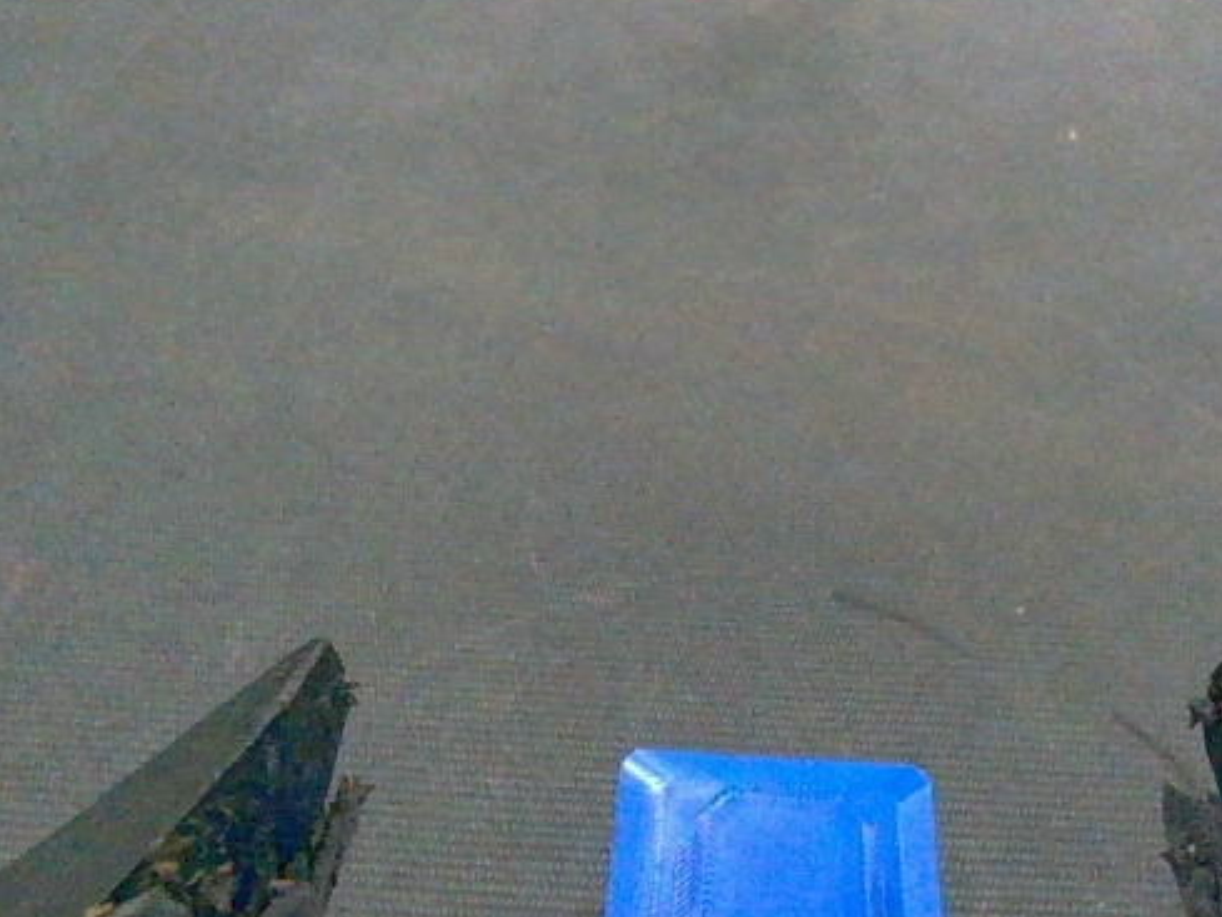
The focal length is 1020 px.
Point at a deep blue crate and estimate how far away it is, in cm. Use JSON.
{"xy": [770, 880], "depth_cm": 12.0}
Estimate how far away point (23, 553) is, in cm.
26.0
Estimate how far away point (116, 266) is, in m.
0.343
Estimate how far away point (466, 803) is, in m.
0.215
